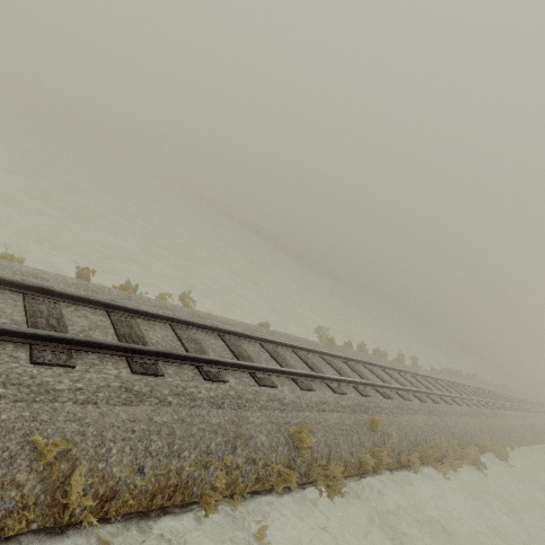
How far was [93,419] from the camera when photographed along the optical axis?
4.68m

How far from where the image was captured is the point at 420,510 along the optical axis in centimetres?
851

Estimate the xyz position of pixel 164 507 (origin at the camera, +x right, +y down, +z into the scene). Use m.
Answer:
(-1.42, 3.09, 4.67)

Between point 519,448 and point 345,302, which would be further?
point 345,302

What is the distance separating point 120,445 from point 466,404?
57.4ft

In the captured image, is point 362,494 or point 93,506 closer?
point 93,506

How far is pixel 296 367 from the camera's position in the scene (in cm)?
989

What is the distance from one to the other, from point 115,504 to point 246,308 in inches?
504

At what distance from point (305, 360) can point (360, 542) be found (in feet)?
15.6

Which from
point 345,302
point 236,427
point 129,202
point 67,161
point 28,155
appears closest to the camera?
point 236,427

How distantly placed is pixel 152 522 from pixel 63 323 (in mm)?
3374

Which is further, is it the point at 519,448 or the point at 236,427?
the point at 519,448

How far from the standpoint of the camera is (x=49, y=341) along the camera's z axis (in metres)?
5.29

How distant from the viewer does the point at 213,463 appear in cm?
527

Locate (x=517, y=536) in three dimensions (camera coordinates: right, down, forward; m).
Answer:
(6.82, 7.37, 9.66)

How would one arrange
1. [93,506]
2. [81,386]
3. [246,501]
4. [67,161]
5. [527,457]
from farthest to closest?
1. [67,161]
2. [527,457]
3. [246,501]
4. [81,386]
5. [93,506]

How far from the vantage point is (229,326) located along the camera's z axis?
10.2m

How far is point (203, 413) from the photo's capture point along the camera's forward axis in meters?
6.02

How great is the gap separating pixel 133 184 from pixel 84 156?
6.25 m

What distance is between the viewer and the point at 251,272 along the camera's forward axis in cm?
2615
